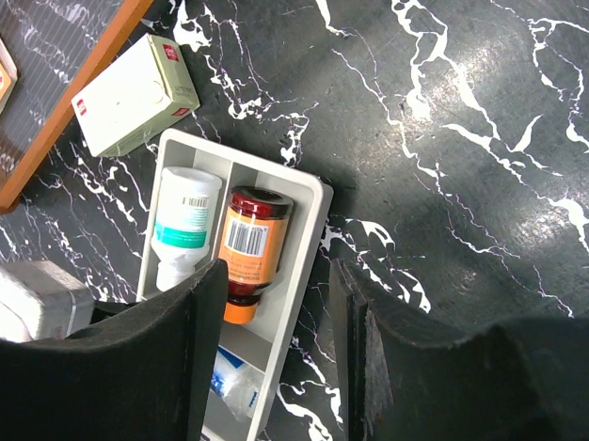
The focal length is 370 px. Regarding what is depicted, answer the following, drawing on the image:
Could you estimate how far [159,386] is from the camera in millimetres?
70

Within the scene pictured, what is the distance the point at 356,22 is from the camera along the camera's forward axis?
0.24 m

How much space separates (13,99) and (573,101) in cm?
51.8

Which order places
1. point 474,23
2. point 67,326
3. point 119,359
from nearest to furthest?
point 119,359, point 67,326, point 474,23

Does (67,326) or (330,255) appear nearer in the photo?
(67,326)

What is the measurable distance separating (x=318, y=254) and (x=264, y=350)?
3.57 inches

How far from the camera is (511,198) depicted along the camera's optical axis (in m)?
0.22

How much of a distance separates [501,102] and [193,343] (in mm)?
212

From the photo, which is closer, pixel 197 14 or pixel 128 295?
pixel 197 14

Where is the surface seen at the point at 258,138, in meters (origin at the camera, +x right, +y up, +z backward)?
(-0.028, 0.064, -0.289)

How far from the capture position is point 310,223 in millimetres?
238

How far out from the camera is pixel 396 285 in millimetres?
263

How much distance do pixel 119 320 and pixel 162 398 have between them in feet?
0.07

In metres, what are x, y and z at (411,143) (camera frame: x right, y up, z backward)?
(0.076, 0.050, -0.239)

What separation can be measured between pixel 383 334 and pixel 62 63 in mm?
421

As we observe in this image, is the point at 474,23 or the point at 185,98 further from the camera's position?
the point at 185,98

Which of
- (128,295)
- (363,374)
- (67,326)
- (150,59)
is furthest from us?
(128,295)

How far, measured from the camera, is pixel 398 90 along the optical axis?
23.6cm

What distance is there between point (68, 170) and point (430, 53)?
0.38 m

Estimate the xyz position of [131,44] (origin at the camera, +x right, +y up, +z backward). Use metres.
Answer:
(-0.144, 0.156, -0.327)

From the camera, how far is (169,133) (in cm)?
28.0

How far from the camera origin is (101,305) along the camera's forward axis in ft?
0.71

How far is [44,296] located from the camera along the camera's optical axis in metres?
0.14
